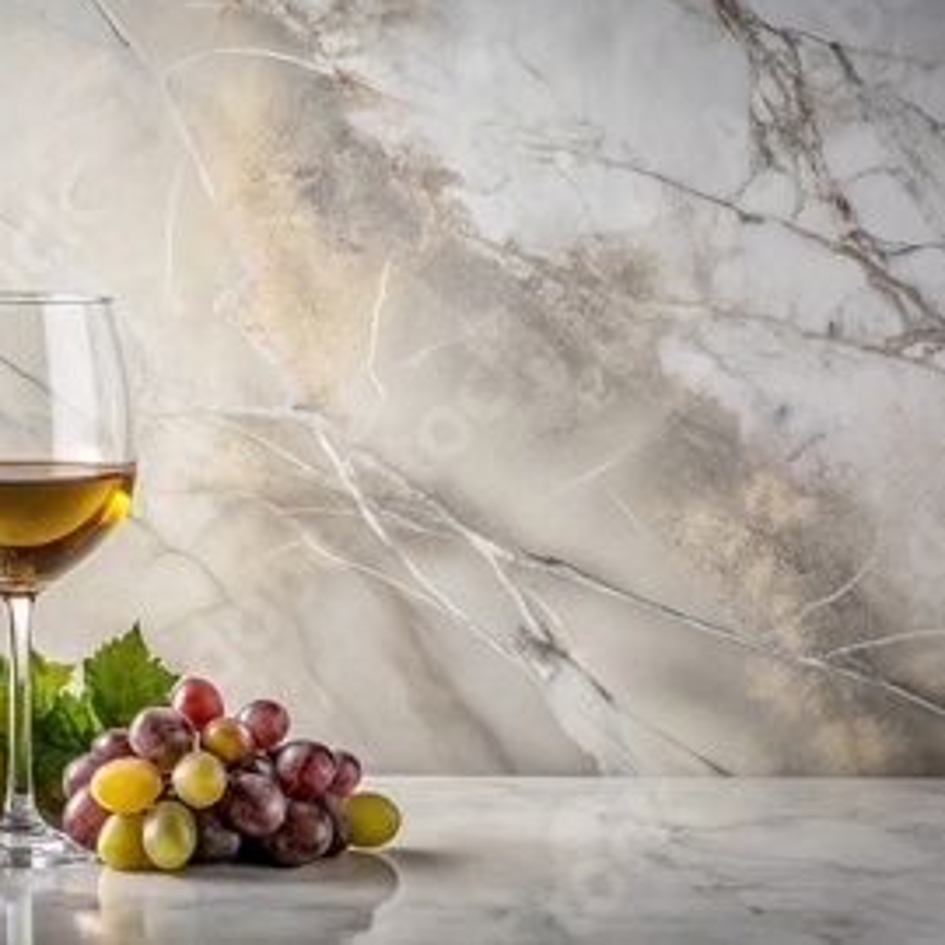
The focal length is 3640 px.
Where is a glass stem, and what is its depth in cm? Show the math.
Location: (19, 719)
Edges: (19, 593), (19, 831)
Size in pixels = 831 - 593 = 238 px
Physical size ≈ 9.5 cm
Depth = focal length × physical size / size in pixels = 3640 × 9.5 / 238 = 145.3 cm
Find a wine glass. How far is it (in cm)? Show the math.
Location: (15, 491)
Edges: (15, 862), (22, 295)
Size in pixels = √((22 - 15)² + (862 - 295)²) = 567 px
Physical size ≈ 22.1 cm
Depth = focal length × physical size / size in pixels = 3640 × 22.1 / 567 = 141.9 cm
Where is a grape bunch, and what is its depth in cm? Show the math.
Location: (218, 789)
Edges: (64, 782), (393, 803)
Size in pixels = √((393 - 64)² + (803 - 782)²) = 330 px
Physical size ≈ 12.9 cm
Depth = focal length × physical size / size in pixels = 3640 × 12.9 / 330 = 142.3 cm
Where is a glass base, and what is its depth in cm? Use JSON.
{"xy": [12, 848], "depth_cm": 142.4}
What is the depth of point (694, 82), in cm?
165.0
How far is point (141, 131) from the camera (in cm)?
165.3
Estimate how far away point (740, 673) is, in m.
1.66
